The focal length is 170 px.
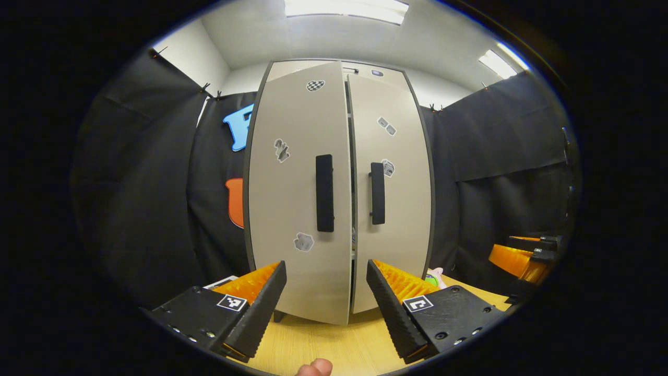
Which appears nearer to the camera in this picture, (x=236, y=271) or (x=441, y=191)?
(x=236, y=271)

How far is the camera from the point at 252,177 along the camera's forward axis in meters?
0.40

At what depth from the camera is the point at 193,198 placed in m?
0.75

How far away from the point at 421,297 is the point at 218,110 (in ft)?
4.79

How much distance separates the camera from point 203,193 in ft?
2.60

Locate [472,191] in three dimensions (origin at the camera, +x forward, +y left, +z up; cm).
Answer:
(92.8, -104.1, -2.1)

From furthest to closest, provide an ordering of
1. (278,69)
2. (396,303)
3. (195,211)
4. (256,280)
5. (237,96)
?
(237,96) → (195,211) → (278,69) → (256,280) → (396,303)

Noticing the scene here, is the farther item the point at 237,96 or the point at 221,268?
the point at 237,96

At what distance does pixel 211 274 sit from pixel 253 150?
100.9 centimetres

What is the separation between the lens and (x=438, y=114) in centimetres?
114.1

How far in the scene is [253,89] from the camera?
123.1 cm

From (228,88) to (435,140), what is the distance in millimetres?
2056

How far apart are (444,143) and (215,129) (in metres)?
1.76

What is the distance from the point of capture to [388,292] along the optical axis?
88mm

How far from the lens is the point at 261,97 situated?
421 millimetres

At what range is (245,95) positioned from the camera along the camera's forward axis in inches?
39.15

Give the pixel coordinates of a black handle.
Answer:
[324, 192]

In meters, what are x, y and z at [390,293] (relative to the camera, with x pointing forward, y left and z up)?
(0.085, -0.037, -0.078)
